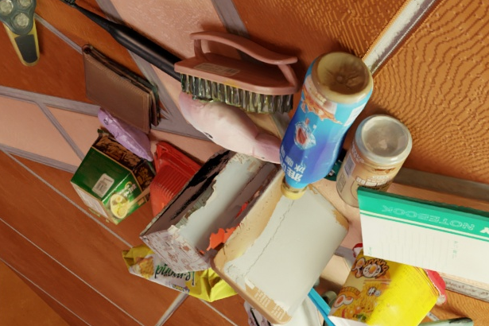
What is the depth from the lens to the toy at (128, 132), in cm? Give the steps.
Opposite edges: (98, 118), (151, 150)
True span across the view ≈ 9.6 cm
Apparent span = sqrt((151 - 98)^2 + (150 - 118)^2) = 62 px
Focal length ≈ 730 px
Distance = focal length * true span / apparent span = 730 * 9.6 / 62 = 113.0 cm
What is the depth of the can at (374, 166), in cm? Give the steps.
Opposite edges: (394, 117), (350, 205)
True span across the view ≈ 10.5 cm
Apparent span = sqrt((394 - 350)^2 + (205 - 117)^2) = 98 px
Distance = focal length * true span / apparent span = 730 * 10.5 / 98 = 78.2 cm
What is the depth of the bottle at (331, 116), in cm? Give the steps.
Opposite edges: (358, 57), (285, 192)
True span across the view ≈ 16.4 cm
Apparent span = sqrt((358 - 285)^2 + (192 - 57)^2) = 153 px
Distance = focal length * true span / apparent span = 730 * 16.4 / 153 = 78.2 cm
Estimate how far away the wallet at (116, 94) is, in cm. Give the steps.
Opposite edges: (83, 68), (160, 117)
True span across the view ≈ 13.0 cm
Apparent span = sqrt((160 - 83)^2 + (117 - 68)^2) = 91 px
Distance = focal length * true span / apparent span = 730 * 13.0 / 91 = 104.3 cm
